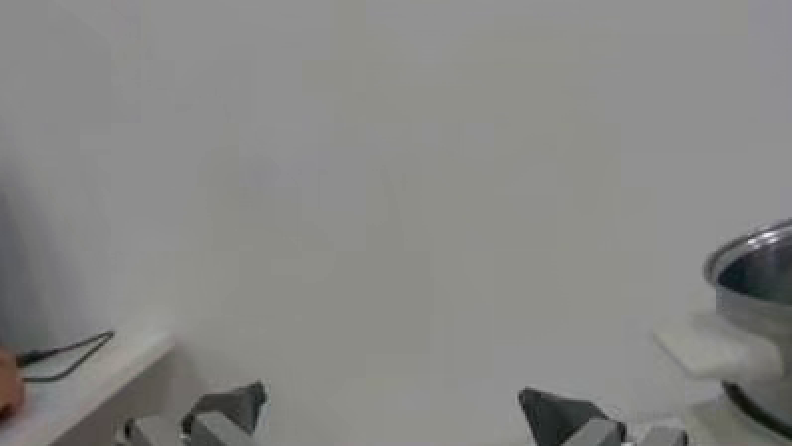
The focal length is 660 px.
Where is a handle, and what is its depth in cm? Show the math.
Pixel: (717, 351)
Endpoints: (661, 347), (777, 347)
Size in pixels = 777 - 661 = 116 px
Actual size ≈ 6.1 cm
Depth = focal length × actual size / size in pixels = 660 × 6.1 / 116 = 34.7 cm
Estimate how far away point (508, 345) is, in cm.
69.0
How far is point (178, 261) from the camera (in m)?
0.732
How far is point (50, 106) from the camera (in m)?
0.728
